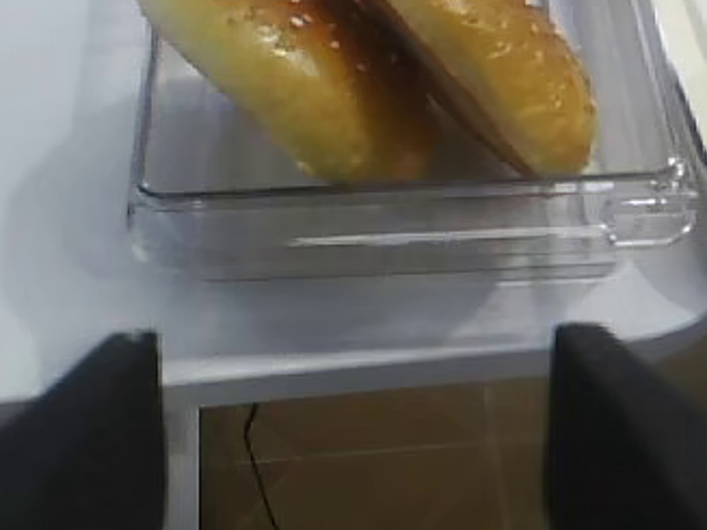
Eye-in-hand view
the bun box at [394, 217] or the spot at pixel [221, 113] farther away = The spot at pixel [221, 113].
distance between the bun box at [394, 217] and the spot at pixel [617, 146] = 78 mm.
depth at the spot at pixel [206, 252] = 286 mm.
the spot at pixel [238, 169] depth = 321 mm.
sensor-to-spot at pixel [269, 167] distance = 319 mm.
